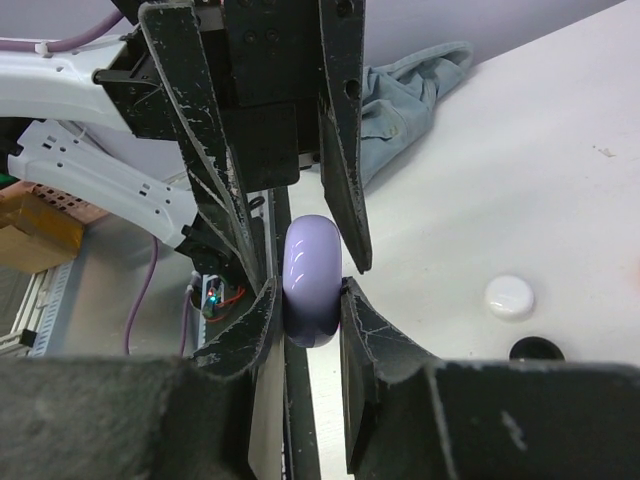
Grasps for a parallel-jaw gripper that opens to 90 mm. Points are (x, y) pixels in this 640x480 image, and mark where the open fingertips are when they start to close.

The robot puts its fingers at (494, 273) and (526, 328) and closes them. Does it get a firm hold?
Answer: Yes

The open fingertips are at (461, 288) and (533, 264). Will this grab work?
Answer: No

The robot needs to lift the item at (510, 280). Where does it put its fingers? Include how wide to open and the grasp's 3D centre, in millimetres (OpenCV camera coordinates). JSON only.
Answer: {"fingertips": [[475, 298], [544, 300]], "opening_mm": 69, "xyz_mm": [210, 64, 430]}

